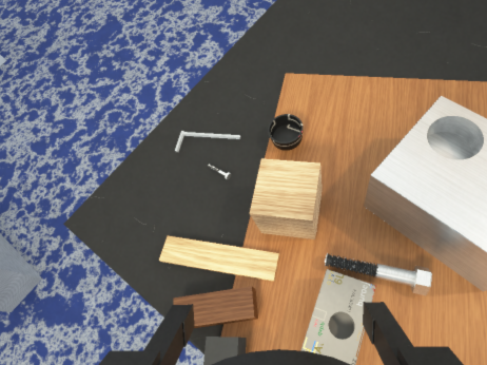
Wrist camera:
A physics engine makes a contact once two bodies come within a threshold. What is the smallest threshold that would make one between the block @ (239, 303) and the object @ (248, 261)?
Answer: 0.9 centimeters.
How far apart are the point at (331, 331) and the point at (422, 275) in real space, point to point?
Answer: 7.9 centimeters.
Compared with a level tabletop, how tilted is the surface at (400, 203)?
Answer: 90 degrees.
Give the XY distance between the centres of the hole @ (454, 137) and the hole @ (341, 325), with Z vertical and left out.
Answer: 15.7 centimeters.
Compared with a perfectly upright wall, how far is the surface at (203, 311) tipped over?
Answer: 90 degrees.
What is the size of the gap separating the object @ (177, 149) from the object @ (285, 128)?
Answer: 3.3 centimeters.
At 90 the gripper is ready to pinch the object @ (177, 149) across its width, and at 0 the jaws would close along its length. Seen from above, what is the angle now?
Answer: 11 degrees.
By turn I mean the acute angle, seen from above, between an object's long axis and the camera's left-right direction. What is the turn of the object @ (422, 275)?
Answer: 17 degrees.
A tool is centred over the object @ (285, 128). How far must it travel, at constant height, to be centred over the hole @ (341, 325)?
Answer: 18.6 centimeters.
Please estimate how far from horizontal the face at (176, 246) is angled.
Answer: 0 degrees.
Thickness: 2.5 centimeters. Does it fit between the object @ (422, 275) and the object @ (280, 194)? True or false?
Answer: False.
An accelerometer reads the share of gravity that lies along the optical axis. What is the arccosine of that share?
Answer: 30 degrees.
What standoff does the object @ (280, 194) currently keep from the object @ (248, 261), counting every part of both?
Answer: 1.7 centimeters.
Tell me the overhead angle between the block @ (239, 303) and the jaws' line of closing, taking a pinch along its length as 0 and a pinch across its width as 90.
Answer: 6 degrees.
